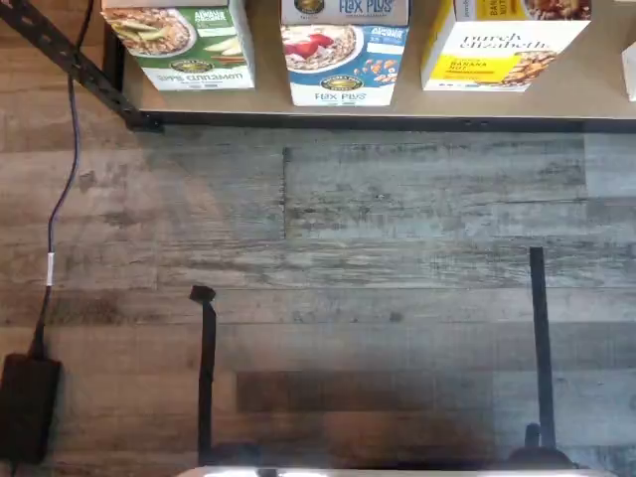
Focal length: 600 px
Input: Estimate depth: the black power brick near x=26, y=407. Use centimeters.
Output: I'd estimate 81.8 centimeters.
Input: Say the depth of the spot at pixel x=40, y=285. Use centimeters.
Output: Approximately 84.6 centimeters.
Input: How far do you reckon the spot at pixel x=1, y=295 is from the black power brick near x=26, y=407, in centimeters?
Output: 16.0 centimeters or so.
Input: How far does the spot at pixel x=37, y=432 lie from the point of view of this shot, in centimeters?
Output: Approximately 81.4 centimeters.
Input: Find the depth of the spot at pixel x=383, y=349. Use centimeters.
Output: Close to 82.8 centimeters.
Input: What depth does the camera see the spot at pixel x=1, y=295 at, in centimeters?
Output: Somewhere near 84.6 centimeters.
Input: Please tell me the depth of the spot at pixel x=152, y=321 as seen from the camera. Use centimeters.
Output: Approximately 83.8 centimeters.
